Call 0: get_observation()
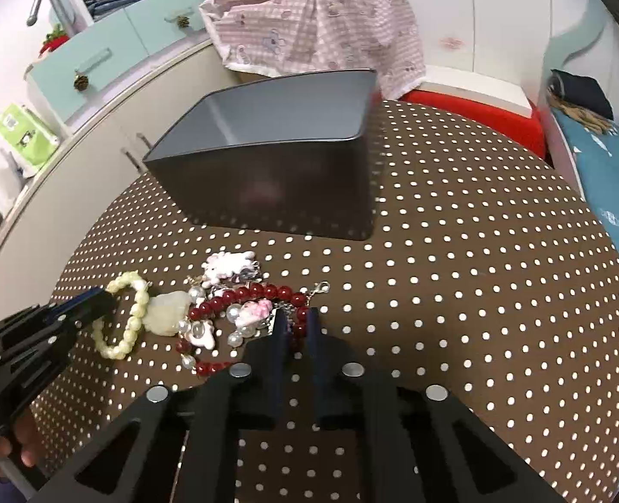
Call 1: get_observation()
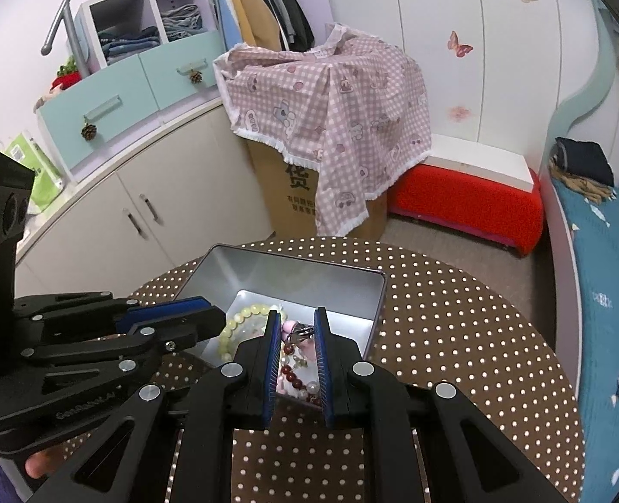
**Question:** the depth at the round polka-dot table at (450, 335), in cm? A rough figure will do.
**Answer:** about 19 cm

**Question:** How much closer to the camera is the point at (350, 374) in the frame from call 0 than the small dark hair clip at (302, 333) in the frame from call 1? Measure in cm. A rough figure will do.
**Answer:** 5 cm

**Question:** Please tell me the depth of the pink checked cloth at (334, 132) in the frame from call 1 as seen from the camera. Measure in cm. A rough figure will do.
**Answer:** about 66 cm

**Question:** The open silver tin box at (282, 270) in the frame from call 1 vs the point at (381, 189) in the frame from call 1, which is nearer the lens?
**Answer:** the open silver tin box at (282, 270) in the frame from call 1

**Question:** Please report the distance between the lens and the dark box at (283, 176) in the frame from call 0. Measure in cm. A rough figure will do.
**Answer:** about 13 cm

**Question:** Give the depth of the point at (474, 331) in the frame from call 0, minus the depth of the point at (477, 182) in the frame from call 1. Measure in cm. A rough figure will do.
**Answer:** -82 cm

